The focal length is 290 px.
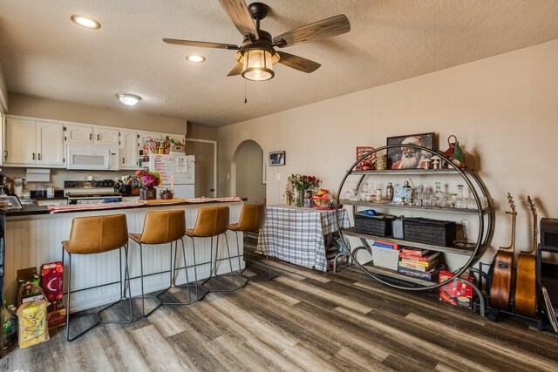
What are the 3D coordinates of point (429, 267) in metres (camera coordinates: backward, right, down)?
(-3.02, 1.56, 0.85)

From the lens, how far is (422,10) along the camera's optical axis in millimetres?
2084

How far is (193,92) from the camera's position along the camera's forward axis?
13.4 ft

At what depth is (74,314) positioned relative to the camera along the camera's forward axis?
99.7 inches

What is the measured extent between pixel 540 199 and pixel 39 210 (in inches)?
169

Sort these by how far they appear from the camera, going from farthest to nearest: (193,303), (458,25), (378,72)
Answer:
(378,72) > (193,303) > (458,25)

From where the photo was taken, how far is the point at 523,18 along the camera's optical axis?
218 centimetres

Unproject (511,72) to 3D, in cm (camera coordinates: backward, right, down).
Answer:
(-277, 221, -108)

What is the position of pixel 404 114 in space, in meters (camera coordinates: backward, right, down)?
(-3.53, 1.52, -0.87)

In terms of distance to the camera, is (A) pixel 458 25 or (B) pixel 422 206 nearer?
(A) pixel 458 25

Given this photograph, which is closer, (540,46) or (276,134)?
(540,46)

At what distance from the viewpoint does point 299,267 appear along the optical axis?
3.91m

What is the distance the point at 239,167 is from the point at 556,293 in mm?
5968

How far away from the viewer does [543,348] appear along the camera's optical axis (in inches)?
81.5

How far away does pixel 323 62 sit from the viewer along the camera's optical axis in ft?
9.90

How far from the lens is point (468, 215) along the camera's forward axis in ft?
10.0

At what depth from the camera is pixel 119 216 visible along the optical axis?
7.66ft

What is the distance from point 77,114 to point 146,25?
3.29 metres

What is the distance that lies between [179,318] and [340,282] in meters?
1.78

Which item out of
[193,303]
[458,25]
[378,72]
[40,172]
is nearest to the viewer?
[458,25]

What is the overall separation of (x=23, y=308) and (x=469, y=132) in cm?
417

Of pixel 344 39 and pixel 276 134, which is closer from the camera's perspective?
pixel 344 39

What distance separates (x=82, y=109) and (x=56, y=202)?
5.11ft
